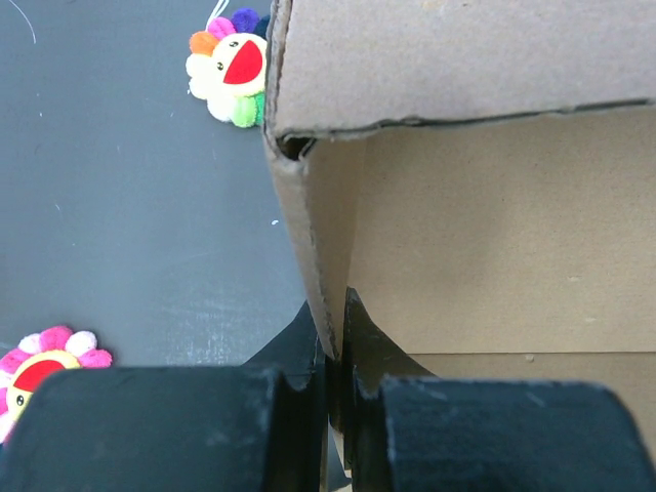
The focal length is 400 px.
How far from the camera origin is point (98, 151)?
0.26 metres

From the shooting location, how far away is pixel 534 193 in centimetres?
15.8

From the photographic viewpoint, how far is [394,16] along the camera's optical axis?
2.37 inches

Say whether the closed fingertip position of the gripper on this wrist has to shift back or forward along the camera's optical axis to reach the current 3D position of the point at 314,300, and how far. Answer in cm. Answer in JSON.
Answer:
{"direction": "back", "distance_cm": 7.4}

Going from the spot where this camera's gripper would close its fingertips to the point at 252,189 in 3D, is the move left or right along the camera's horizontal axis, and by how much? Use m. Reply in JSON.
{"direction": "left", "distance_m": 0.049}

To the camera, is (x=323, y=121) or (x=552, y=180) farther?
(x=552, y=180)

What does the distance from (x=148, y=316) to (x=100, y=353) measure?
1.26 inches

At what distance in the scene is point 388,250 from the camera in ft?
0.58

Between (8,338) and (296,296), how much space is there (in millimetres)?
181

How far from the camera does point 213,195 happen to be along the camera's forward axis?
0.797ft

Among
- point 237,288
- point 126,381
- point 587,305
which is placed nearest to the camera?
point 126,381

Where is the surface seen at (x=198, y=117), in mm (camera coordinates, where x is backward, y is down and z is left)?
(-253, -82, 86)

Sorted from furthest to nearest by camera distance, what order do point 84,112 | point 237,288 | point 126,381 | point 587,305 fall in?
point 84,112
point 237,288
point 587,305
point 126,381

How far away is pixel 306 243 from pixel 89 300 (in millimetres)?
230

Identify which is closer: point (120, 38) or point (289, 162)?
point (289, 162)

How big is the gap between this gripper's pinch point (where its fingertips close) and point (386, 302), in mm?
50

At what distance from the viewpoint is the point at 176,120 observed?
254mm

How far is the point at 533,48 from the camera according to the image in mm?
54

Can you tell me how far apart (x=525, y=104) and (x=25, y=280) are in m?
0.30

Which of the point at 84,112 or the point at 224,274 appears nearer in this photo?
the point at 224,274

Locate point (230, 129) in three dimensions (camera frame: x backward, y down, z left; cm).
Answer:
(-24.9, -7.3, 6.4)

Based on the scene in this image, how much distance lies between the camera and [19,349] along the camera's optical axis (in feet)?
0.75

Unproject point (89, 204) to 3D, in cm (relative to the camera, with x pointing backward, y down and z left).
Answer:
(-25.2, -2.7, 15.5)

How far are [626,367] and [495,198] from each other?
0.12 metres

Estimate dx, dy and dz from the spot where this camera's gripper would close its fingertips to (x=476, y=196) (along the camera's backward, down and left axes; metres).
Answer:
(-0.011, -0.039, -0.056)

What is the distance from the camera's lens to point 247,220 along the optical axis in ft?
0.78

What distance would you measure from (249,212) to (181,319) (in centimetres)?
7.4
